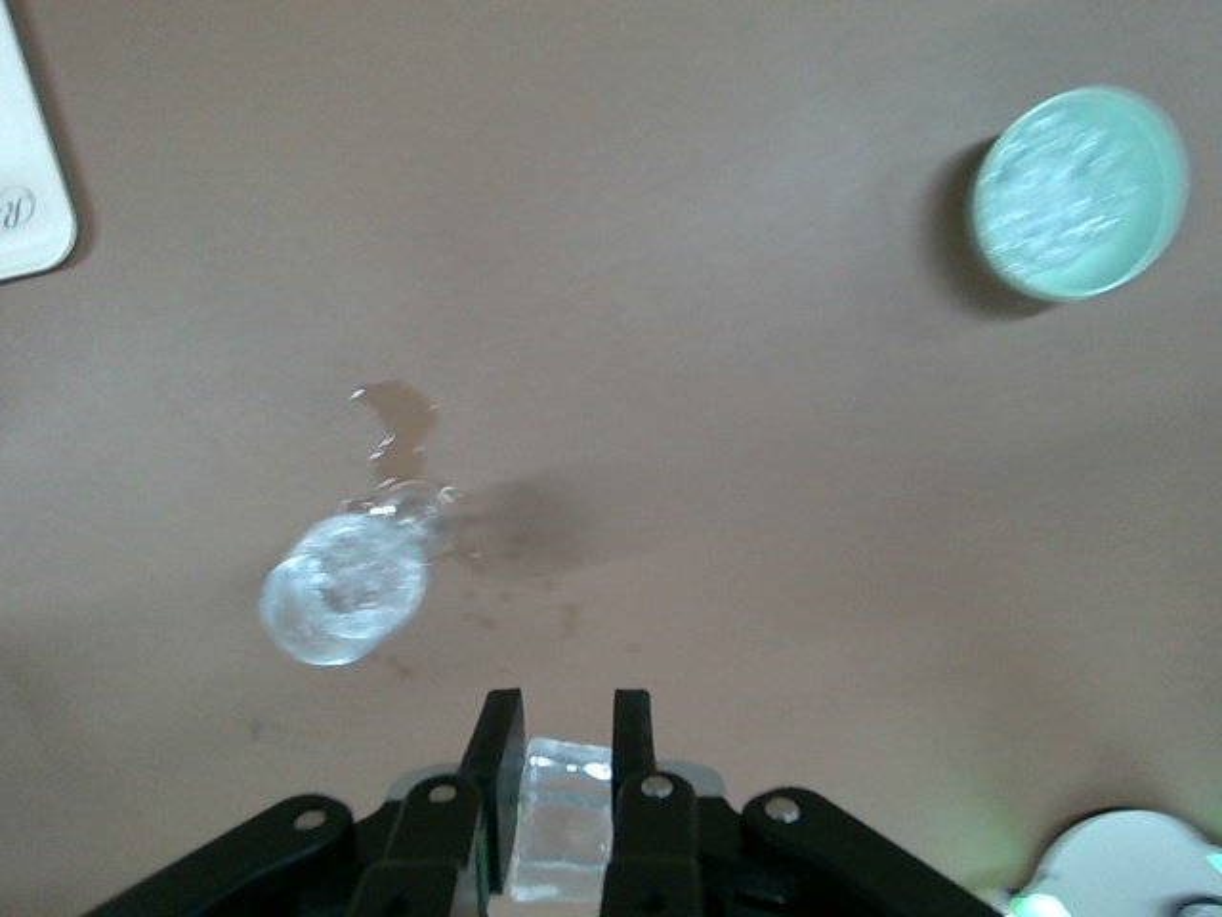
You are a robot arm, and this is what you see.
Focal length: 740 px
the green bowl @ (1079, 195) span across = 5.8 in
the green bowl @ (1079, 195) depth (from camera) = 20.4 in
